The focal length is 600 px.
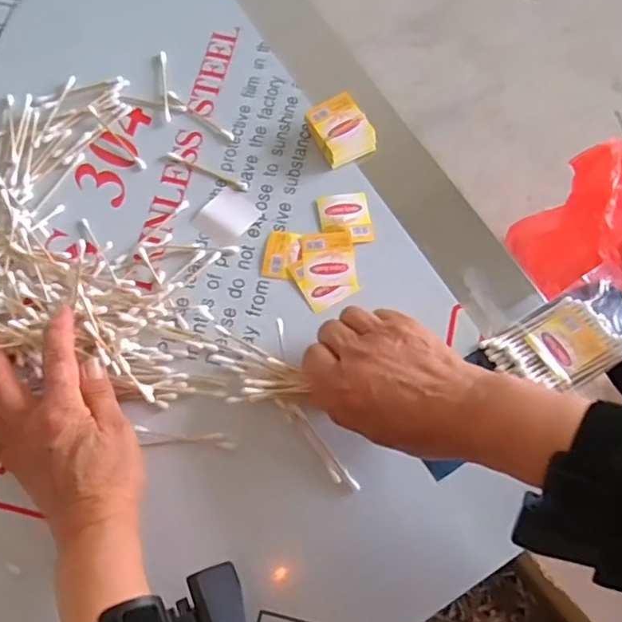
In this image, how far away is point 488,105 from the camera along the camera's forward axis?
1.025 m

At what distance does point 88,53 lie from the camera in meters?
0.515

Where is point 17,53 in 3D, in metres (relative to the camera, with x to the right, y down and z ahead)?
(-0.254, -0.223, 0.516)

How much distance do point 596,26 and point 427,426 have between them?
106.7 centimetres

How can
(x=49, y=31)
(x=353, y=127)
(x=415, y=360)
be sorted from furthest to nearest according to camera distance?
1. (x=49, y=31)
2. (x=353, y=127)
3. (x=415, y=360)

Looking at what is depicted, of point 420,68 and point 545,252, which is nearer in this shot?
point 545,252

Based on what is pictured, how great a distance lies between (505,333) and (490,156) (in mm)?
678

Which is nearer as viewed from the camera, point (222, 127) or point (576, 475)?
point (576, 475)

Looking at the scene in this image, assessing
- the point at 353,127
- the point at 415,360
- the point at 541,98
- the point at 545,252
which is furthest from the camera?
the point at 541,98

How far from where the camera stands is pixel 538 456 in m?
0.315

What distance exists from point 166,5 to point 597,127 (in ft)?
2.483

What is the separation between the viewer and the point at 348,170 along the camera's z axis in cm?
48.0

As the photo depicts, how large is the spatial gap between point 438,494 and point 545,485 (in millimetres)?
110

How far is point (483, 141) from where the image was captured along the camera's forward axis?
3.374 feet

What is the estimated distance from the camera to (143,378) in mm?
411

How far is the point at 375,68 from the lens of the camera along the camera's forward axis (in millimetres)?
1072

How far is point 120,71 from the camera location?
0.510m

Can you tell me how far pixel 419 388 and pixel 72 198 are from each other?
1.023 feet

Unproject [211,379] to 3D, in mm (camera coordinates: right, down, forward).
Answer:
(-70, 48, 422)

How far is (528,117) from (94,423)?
0.899 m

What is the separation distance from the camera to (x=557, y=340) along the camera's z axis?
0.423 m

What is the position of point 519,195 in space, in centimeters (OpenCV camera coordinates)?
(34.8, -19.2, 99.3)

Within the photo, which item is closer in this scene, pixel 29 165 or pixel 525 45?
pixel 29 165
